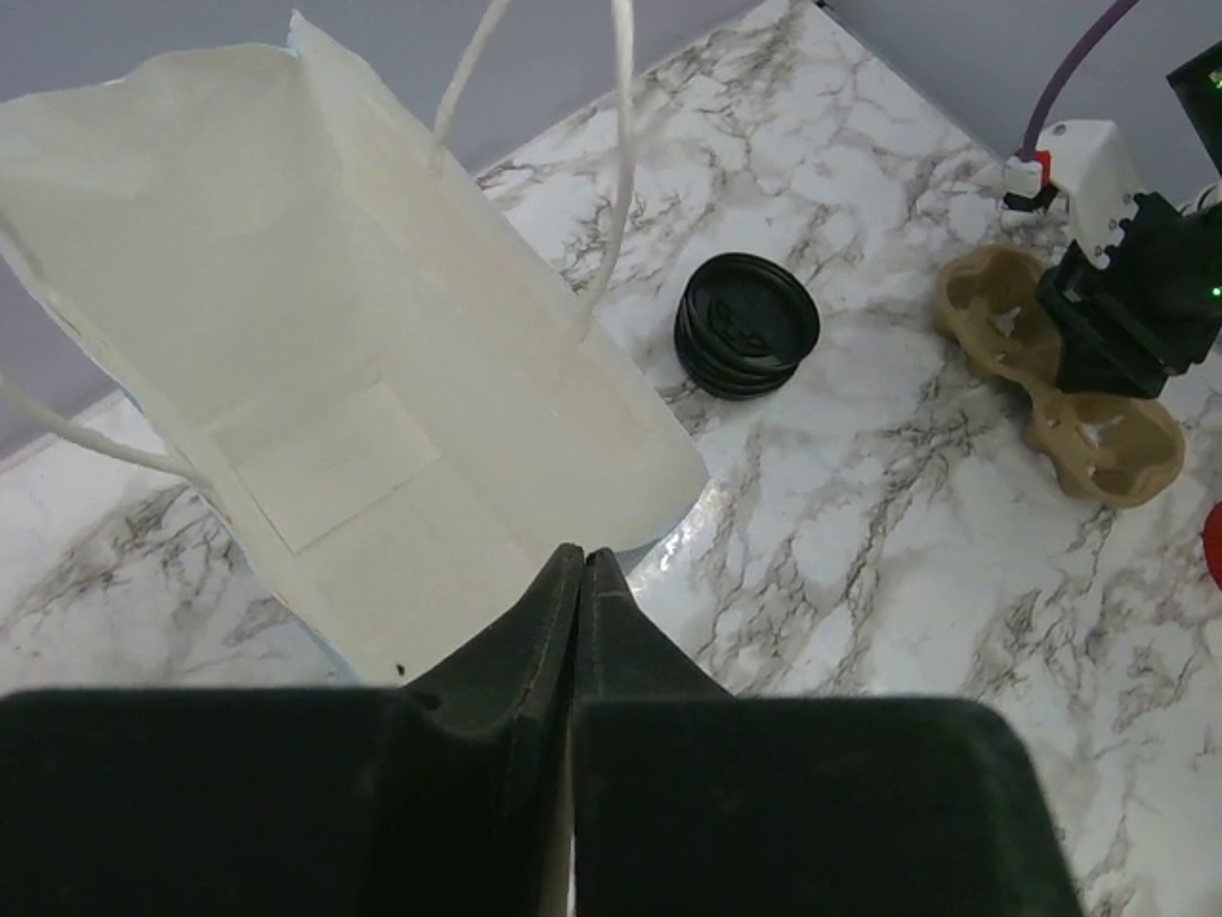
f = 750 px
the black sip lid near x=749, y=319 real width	3.5 inches.
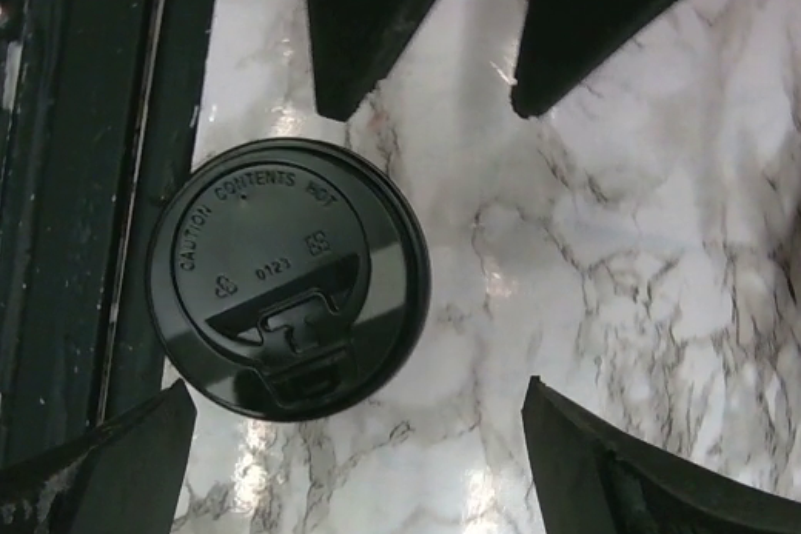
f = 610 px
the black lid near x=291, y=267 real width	3.3 inches.
